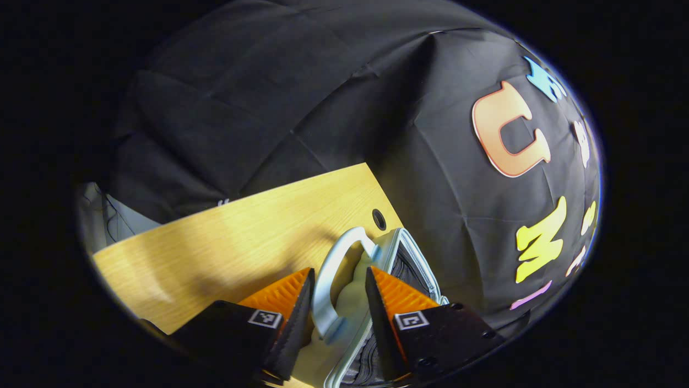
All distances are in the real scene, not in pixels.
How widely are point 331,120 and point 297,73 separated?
0.609ft

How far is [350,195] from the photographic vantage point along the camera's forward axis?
0.316 meters

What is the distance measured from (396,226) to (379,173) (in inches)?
6.78

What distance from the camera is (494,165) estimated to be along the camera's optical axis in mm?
338

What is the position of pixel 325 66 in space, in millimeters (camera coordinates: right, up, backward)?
(-46, 336, -304)

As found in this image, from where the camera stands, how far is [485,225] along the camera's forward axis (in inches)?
14.99

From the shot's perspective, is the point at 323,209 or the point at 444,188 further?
the point at 444,188

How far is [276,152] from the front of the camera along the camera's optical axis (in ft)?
1.720

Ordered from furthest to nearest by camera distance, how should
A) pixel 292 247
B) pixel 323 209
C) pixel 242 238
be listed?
pixel 323 209, pixel 292 247, pixel 242 238

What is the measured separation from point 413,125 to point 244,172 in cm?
55.2

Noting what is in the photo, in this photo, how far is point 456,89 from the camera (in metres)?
0.311

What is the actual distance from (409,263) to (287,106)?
475mm

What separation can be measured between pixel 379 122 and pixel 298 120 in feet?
0.726

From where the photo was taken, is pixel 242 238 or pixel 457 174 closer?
pixel 242 238

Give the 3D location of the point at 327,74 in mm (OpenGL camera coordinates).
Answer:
(-42, 323, -329)

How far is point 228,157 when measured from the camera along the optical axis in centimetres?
45.8

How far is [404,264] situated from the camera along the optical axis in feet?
0.818

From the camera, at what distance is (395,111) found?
401 millimetres

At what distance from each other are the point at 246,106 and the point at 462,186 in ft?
1.978

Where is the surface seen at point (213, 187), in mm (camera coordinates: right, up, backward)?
(-488, 29, -524)

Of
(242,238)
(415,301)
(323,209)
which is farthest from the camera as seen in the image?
(323,209)

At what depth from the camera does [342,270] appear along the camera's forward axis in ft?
0.651

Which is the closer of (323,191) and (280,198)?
(280,198)
